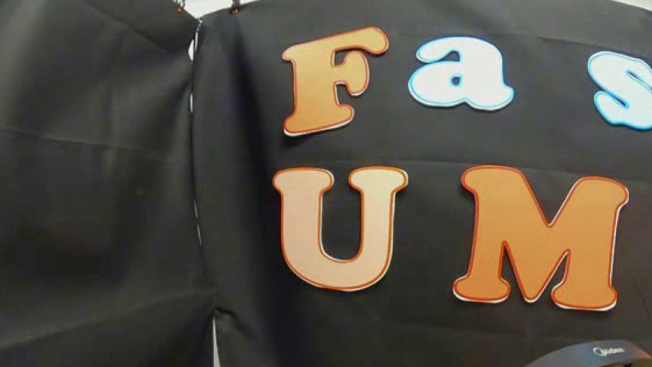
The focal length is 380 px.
Query: Tell me if the point at (571, 336) is farther away than the point at (116, 106). Write 1 for yes and 0 for no.
Result: 0
Query: Estimate the distance from the camera to the point at (391, 276). Answer in inches.
Result: roughly 31.5 inches
Query: What is the true 3D distance from the point at (252, 218) to the point at (357, 107) in inches?
Result: roughly 16.9 inches
Query: In terms of distance from the camera, by what margin does the point at (252, 218) exceed the point at (500, 357) in inches?
Result: roughly 12.9 inches
Query: Find the depth of the point at (547, 87). Answer in inches.
Result: roughly 29.3 inches
